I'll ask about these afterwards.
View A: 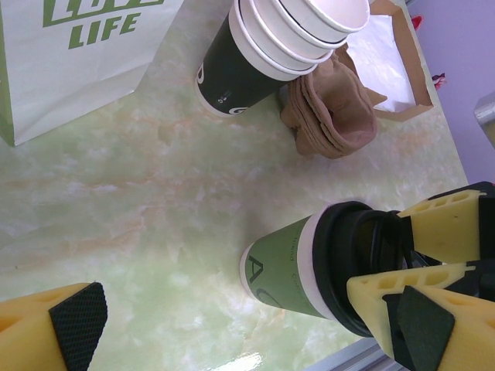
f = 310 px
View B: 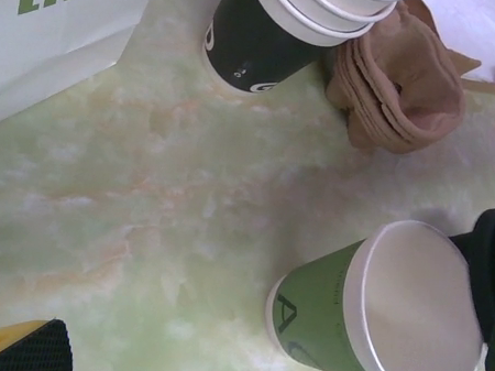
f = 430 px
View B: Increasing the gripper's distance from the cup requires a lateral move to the left.
